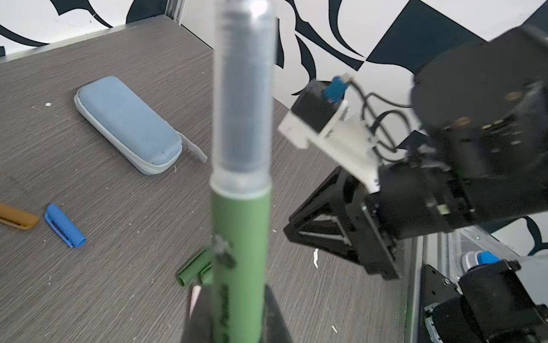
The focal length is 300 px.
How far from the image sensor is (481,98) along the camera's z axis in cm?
16.5

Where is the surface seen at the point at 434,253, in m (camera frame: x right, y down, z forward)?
(0.289, 0.134, 0.617)

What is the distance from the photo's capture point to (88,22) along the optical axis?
53.3cm

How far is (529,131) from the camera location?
0.17m

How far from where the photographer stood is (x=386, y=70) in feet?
2.10

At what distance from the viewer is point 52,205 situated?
0.32 m

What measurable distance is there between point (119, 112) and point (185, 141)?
0.11 metres

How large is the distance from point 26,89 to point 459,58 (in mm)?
528

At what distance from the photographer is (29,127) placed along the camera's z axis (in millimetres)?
366

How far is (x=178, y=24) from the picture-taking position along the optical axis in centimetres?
75.2

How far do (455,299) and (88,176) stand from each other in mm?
528

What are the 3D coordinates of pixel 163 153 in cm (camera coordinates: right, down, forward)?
(-15.7, -2.5, 40.5)

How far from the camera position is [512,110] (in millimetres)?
155

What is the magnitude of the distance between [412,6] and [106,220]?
0.61 meters

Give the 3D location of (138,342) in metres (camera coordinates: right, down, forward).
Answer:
(-0.139, 0.161, 0.307)

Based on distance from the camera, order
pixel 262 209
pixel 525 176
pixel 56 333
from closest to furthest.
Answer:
pixel 262 209, pixel 525 176, pixel 56 333

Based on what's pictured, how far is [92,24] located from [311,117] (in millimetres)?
560

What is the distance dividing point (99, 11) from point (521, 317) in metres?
0.80

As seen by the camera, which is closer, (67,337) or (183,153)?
(67,337)

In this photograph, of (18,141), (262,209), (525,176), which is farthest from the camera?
(18,141)

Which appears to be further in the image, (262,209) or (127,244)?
(127,244)

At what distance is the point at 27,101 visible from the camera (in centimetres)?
38.4
